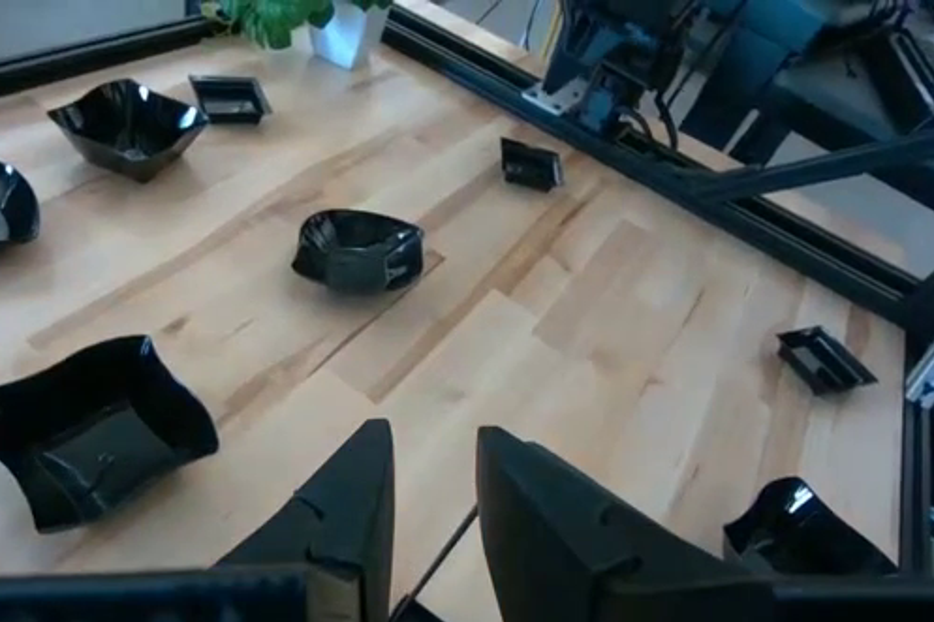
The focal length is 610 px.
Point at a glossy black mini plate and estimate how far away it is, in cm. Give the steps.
Pixel: (91, 425)
Edge pixels: (59, 364), (135, 496)
Size in the image = sqrt((135 - 59)^2 + (496 - 364)^2) = 152 px
True size: about 7.7 cm
Distance = focal length * true size / size in the image = 610 * 7.7 / 152 = 30.9 cm
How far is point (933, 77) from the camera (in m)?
0.822
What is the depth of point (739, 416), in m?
0.443
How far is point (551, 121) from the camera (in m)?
0.668
